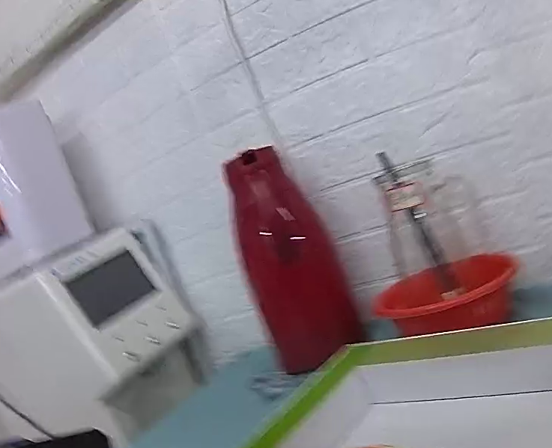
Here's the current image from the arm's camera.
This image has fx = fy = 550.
- the spot at pixel 541,160 vs the spot at pixel 66,49 nearer: spot at pixel 541,160
- the spot at pixel 408,361 vs the spot at pixel 527,237 nearer: spot at pixel 408,361
- the spot at pixel 544,312 vs the spot at pixel 373,45 nearer: spot at pixel 544,312
- est. distance the spot at pixel 66,49 to the spot at pixel 541,160 (millimeters): 845
